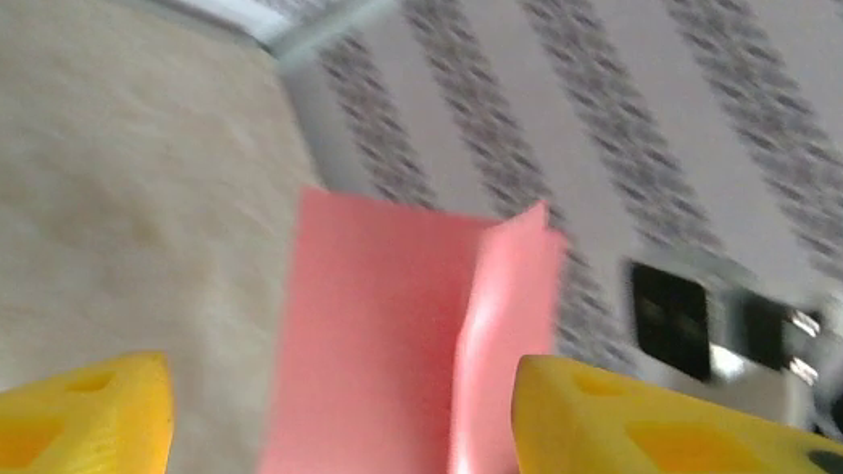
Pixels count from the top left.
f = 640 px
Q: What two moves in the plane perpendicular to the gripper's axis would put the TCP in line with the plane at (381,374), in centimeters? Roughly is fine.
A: Right: 1 cm; down: 7 cm
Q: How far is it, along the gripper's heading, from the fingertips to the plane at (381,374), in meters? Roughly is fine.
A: 0.07 m
